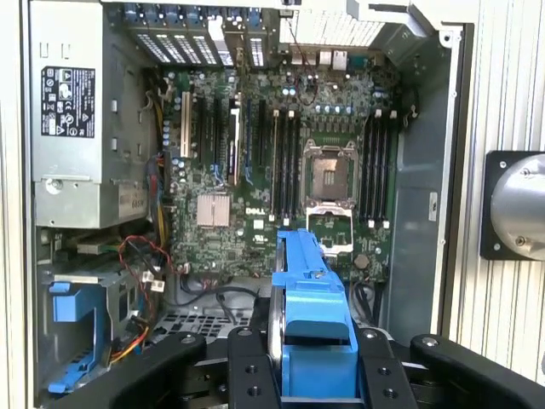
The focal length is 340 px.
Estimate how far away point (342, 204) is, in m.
0.468
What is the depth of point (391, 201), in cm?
47.2
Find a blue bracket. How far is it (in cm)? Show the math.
Position in the image: (324, 362)
Opposite edges: (285, 317), (349, 311)
Size in pixels = √((349 - 285)² + (317 - 311)²) = 64 px
Real size ≈ 2.0 cm
Distance from the camera = focal length × real size / size in pixels = 340 × 2.0 / 64 = 10.6 cm
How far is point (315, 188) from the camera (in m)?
0.465
